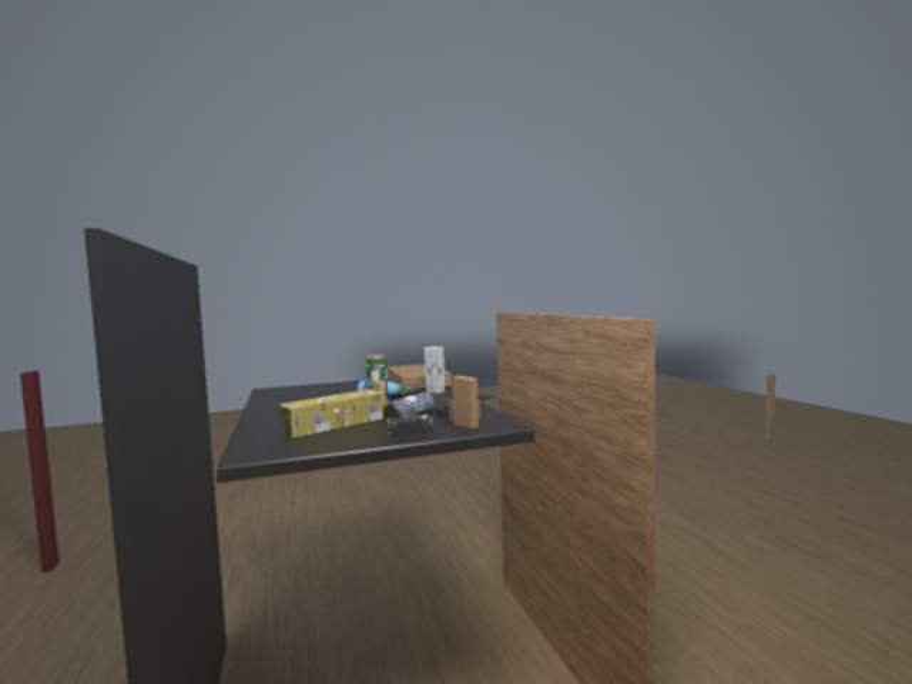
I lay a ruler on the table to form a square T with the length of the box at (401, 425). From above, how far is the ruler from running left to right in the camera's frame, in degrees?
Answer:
78 deg
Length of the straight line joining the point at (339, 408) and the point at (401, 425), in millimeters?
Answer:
162 millimetres
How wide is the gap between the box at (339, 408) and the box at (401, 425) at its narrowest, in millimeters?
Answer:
100 millimetres
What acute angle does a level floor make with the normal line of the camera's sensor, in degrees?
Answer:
5 deg
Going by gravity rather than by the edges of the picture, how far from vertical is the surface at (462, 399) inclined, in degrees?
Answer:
0 deg
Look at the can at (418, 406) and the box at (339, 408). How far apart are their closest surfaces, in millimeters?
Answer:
47 millimetres
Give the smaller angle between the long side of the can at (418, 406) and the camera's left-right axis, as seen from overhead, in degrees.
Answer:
57 deg
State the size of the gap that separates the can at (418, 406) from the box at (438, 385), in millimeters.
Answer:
241 millimetres
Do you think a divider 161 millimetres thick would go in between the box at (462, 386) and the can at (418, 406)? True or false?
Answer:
False
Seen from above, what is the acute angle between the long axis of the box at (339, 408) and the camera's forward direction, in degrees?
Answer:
49 deg
